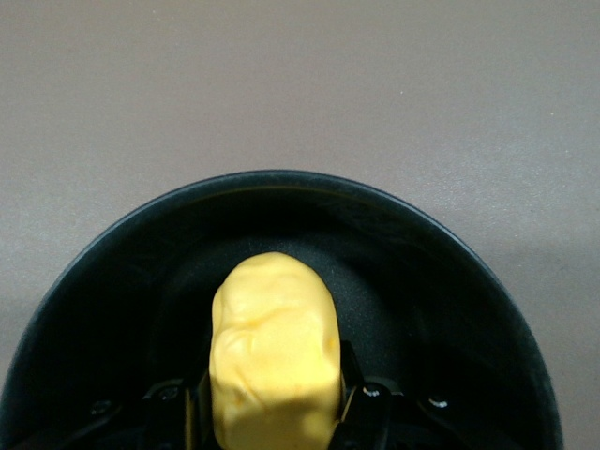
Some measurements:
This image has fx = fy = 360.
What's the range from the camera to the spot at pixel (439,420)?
0.098 m
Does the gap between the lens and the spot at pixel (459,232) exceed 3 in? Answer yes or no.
yes
